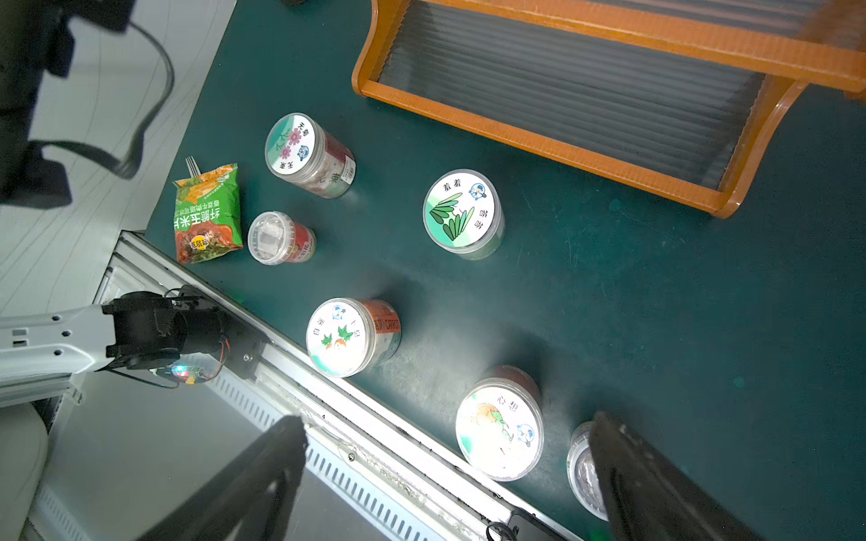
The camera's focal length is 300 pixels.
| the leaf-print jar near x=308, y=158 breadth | 79 mm. |
